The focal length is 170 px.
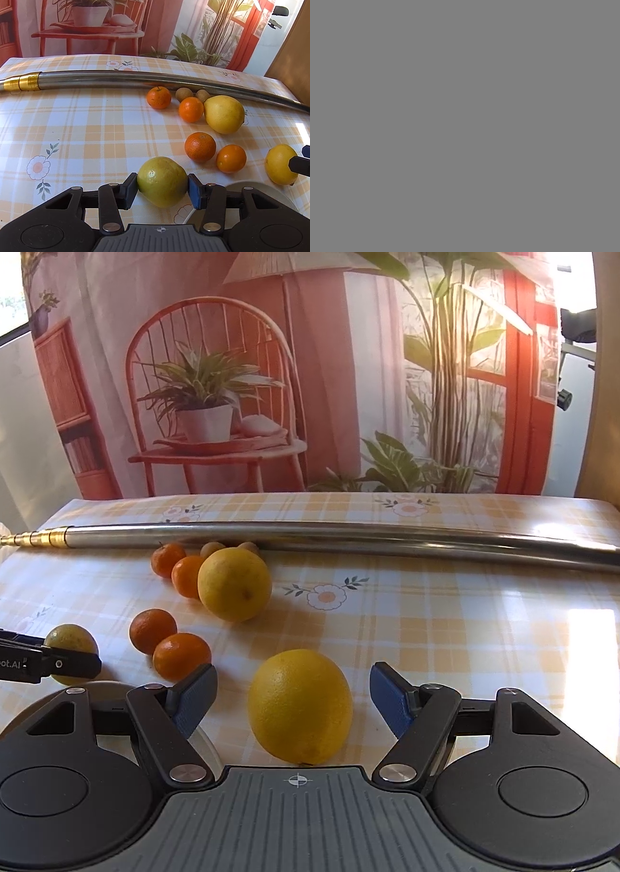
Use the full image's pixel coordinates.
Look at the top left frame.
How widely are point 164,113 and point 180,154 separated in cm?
6.9

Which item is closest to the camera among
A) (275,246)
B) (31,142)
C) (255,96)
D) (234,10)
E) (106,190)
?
(275,246)

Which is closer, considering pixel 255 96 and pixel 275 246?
pixel 275 246

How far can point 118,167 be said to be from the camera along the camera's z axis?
6.95 inches

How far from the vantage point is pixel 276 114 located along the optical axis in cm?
32.5

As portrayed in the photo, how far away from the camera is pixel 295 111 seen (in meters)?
0.369

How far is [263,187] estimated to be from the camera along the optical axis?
0.162 m

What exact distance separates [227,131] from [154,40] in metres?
0.534

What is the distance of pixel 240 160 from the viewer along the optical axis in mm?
181

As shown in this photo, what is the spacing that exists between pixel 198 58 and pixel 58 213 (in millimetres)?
732

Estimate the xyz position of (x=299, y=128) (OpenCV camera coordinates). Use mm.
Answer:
(366, 1, 317)

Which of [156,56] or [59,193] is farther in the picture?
[156,56]

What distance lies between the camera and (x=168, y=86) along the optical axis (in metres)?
0.268

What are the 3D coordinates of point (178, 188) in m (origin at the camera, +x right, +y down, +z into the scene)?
(0.018, 0.048, 0.126)

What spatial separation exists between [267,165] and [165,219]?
0.520 feet

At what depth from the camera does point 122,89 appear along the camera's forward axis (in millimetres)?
263

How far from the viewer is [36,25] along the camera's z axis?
17.94 inches
